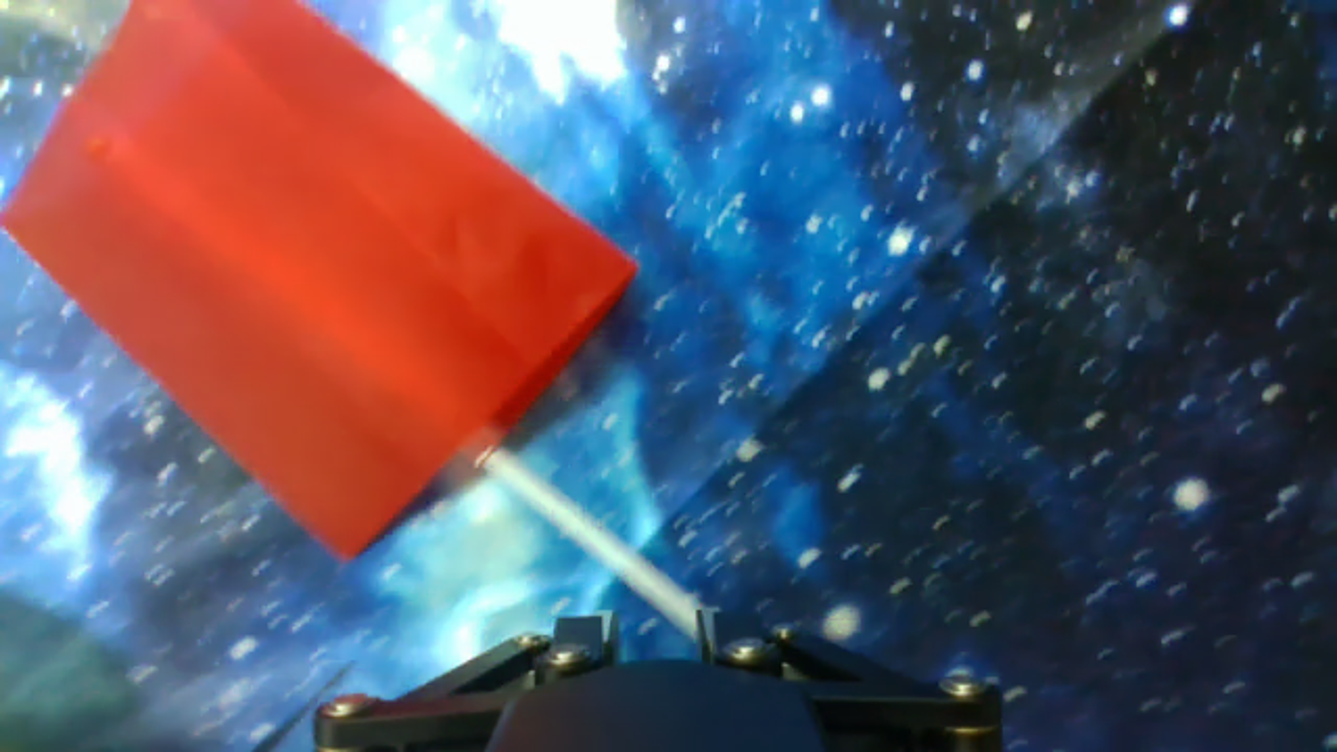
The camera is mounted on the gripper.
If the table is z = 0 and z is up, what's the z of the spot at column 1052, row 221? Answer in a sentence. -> Its height is 0 millimetres.
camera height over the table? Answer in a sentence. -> The camera is at 283 millimetres.
